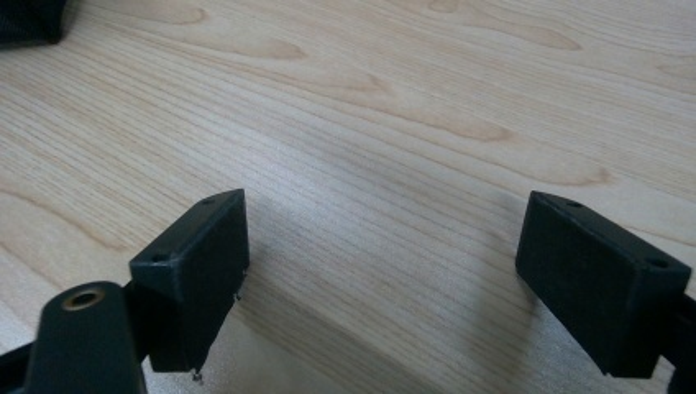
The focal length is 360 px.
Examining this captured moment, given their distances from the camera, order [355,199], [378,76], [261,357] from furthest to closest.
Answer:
[378,76]
[355,199]
[261,357]

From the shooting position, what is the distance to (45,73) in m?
0.139

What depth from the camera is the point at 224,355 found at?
9.2 centimetres

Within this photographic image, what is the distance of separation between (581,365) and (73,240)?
0.146m

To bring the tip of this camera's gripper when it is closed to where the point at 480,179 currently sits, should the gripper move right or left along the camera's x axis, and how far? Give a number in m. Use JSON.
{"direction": "right", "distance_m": 0.034}

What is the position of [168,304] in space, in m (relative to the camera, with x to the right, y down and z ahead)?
(-0.030, 0.018, 0.060)

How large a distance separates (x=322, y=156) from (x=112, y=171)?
70 millimetres

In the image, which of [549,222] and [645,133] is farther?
[645,133]

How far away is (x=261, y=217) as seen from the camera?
0.110m

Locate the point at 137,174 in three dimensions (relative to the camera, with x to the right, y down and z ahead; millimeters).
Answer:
(-69, -7, 117)

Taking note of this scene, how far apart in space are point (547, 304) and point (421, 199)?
46 millimetres

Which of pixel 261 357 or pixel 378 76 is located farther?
pixel 378 76

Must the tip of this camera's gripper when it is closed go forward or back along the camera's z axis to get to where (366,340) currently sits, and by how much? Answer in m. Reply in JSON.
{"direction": "back", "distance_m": 0.019}

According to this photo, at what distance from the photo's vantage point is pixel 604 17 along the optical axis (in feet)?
0.496

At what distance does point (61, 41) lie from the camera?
0.482 feet

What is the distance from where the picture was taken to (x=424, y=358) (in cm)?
9.1

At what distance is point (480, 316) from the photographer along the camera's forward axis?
0.315ft

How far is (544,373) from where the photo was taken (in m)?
0.089

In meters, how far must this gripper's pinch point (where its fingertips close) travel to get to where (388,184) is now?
0.011

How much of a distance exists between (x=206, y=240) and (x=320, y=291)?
4.1 cm

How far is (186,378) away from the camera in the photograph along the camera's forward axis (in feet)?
0.279

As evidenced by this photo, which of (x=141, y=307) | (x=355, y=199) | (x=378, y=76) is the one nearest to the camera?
(x=141, y=307)

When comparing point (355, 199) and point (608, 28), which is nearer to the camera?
point (355, 199)

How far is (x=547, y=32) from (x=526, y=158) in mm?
67

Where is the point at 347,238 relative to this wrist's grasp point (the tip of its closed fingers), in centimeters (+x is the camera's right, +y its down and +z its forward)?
(-0.9, 0.6, -0.6)

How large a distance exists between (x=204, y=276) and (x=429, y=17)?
140 mm

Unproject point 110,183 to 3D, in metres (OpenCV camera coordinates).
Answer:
(-0.077, -0.004, 0.115)
